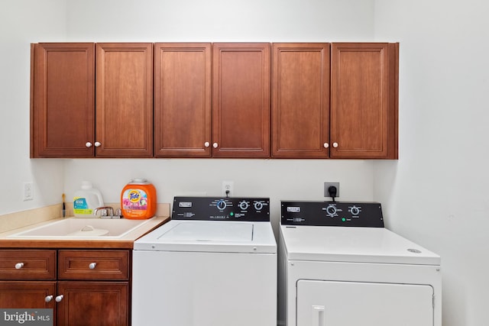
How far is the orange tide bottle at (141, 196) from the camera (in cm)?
191.7
